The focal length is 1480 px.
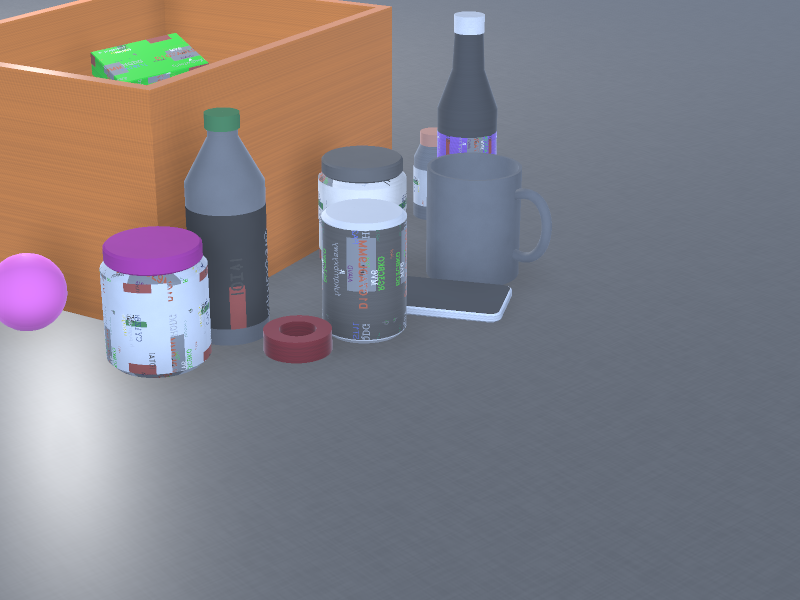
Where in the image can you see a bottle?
(230,229)

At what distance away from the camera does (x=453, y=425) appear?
44.85 inches

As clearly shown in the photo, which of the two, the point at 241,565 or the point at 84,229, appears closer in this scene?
the point at 241,565

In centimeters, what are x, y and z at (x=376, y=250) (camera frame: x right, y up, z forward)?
(-2.0, 4.2, 124.6)

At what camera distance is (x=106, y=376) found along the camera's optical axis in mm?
1218

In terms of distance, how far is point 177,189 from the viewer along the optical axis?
126.8cm

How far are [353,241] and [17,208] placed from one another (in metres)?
0.320

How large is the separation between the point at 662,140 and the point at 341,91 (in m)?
0.547

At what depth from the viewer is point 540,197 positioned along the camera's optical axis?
4.510ft

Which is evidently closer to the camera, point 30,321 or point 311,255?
point 30,321

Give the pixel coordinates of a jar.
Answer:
(155,301)

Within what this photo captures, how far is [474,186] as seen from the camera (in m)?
1.361

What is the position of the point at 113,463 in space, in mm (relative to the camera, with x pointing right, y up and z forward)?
(-210, -120, 1081)

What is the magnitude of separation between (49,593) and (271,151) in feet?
1.870

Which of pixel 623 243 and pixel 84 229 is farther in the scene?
pixel 623 243

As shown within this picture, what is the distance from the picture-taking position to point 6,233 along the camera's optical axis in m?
1.349

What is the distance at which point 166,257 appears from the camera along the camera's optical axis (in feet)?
3.865

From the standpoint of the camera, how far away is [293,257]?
1.456 meters

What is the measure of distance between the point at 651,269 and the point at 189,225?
0.469 meters
